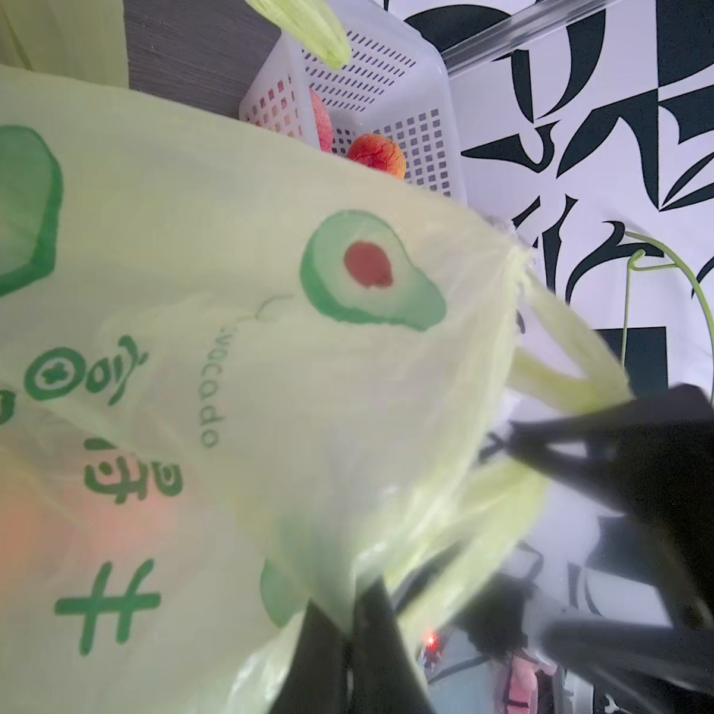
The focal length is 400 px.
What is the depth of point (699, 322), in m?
0.593
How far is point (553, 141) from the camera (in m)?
0.673
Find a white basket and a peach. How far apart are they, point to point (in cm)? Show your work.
White basket: at (387, 95), depth ≈ 43.6 cm
Peach: at (375, 152), depth ≈ 39.7 cm
Difference in the image plane ≈ 7.8 cm
Depth difference = 43.6 - 39.7 = 3.9 cm
Straight-line distance = √(difference in the image plane² + depth difference²) = √(7.8² + 3.9²) = 8.7 cm
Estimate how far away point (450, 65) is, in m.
0.730
